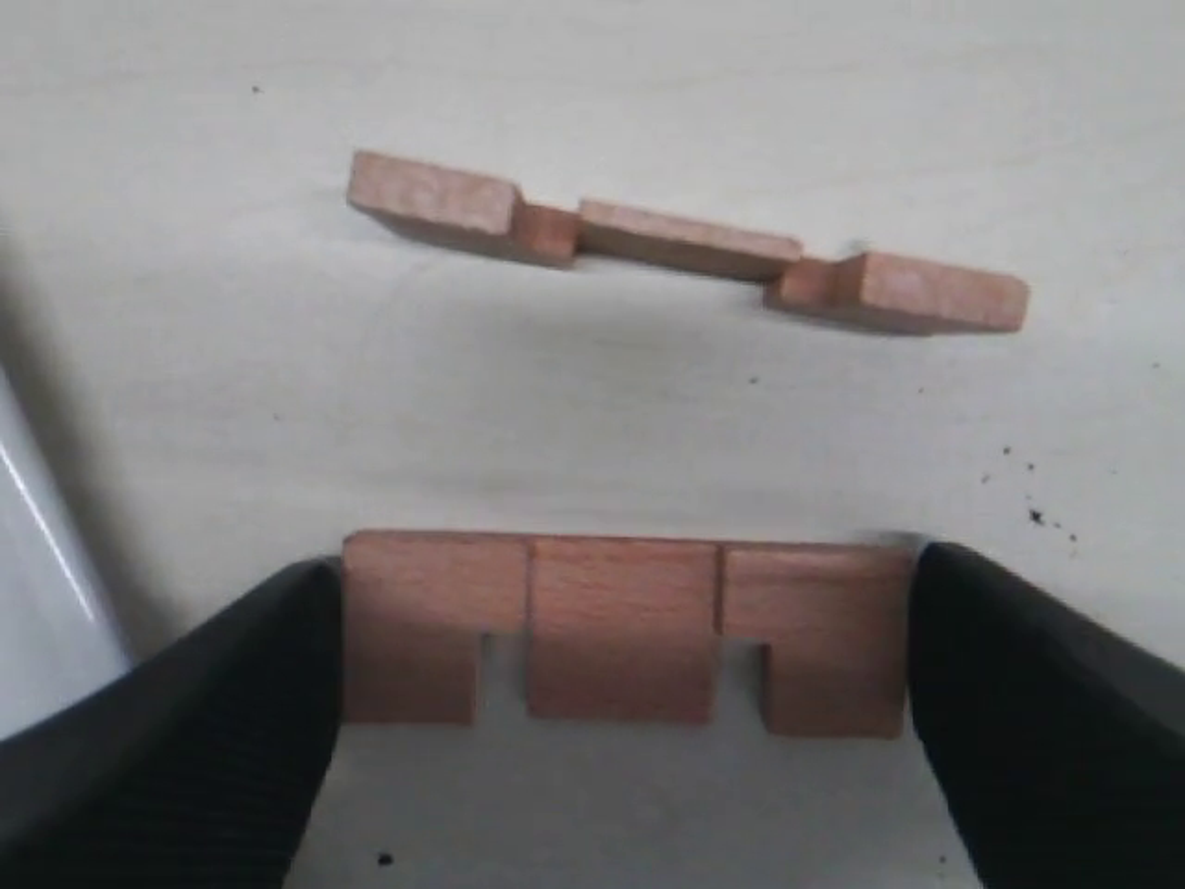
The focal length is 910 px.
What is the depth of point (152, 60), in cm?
12.3
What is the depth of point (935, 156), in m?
0.125
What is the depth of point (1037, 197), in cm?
12.5
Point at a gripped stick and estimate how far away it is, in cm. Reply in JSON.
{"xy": [624, 628], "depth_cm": 11.9}
